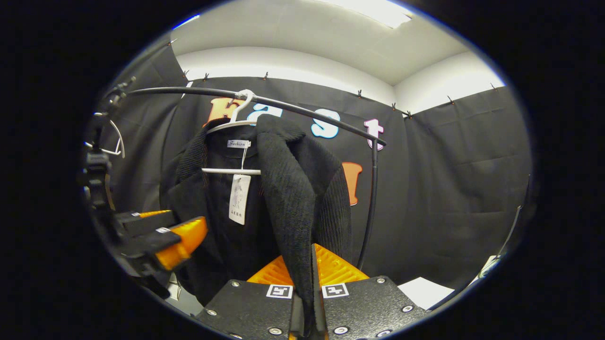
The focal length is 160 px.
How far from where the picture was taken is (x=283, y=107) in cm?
31.2

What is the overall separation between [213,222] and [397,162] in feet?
4.142

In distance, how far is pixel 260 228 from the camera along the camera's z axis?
23.9cm

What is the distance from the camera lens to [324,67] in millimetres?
1704

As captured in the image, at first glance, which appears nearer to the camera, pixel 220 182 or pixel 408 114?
pixel 220 182

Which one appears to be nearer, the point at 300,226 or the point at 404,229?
the point at 300,226

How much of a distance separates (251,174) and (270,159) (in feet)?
0.274

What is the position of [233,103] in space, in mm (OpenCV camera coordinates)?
(-510, -583, 902)

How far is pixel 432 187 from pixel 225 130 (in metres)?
1.312

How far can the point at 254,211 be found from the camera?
241mm

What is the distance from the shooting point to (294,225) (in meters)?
0.123

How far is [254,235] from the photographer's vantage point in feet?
0.786

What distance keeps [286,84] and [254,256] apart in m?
1.256

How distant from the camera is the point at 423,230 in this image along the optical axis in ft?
2.704

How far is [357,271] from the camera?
0.081 meters

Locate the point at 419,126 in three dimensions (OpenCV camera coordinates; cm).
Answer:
(105.4, -48.4, 100.9)

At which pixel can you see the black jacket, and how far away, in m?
[288, 198], 0.143 m

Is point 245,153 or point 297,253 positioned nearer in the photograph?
point 297,253
